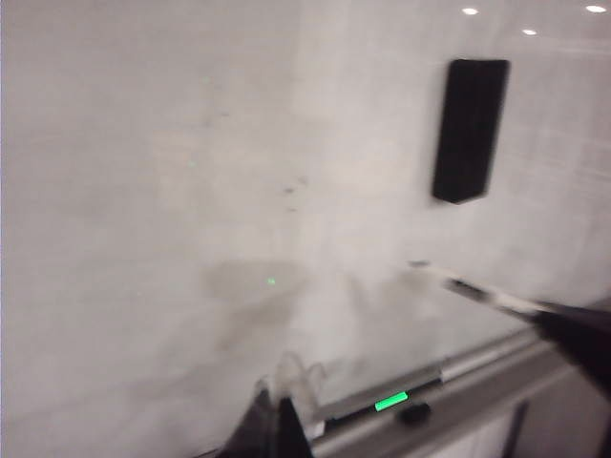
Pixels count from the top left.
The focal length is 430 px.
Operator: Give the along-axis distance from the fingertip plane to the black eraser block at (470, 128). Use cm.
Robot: 22.2 centimetres
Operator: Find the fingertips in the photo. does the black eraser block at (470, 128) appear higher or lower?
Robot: higher
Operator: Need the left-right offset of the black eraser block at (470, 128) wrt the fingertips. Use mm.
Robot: right 145 millimetres
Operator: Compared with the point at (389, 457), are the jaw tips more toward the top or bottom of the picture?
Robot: top
